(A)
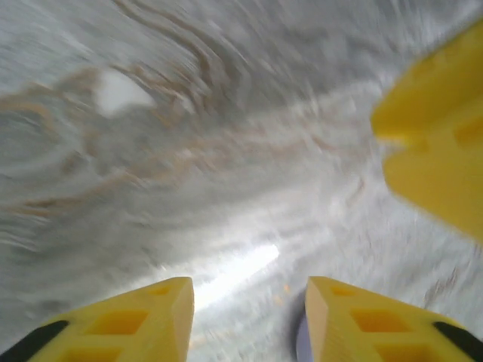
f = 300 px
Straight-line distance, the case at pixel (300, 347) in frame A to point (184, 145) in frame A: 0.125 m.
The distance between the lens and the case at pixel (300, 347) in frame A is 0.161 m.
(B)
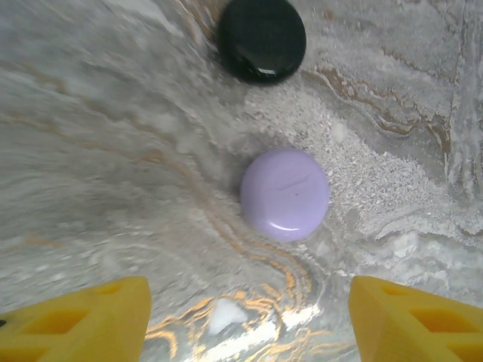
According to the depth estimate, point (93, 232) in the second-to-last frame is 0.117 m from the camera.
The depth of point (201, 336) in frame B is 0.153 m.
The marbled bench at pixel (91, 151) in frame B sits 0.137 m from the camera.
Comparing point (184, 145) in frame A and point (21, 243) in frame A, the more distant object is point (184, 145) in frame A.
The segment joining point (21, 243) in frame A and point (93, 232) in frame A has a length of 0.023 m.
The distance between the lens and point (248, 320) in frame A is 0.151 m.
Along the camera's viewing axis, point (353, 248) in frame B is 0.188 m out.
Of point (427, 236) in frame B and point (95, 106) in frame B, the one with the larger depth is point (427, 236) in frame B.
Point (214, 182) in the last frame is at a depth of 0.157 m.
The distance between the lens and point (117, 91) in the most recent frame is 0.141 m.
